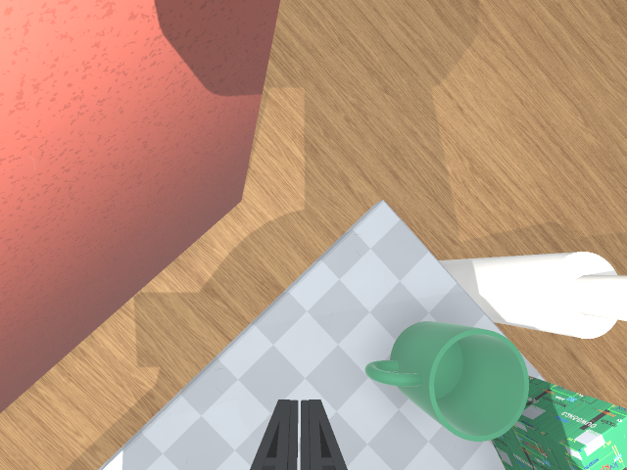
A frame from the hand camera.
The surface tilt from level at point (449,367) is 0 degrees.
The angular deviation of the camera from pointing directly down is 12 degrees.
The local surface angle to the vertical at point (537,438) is 0 degrees.
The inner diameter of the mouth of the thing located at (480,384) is 8 centimeters.
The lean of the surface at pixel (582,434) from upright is 0 degrees.
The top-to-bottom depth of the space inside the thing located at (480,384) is 9 centimeters.
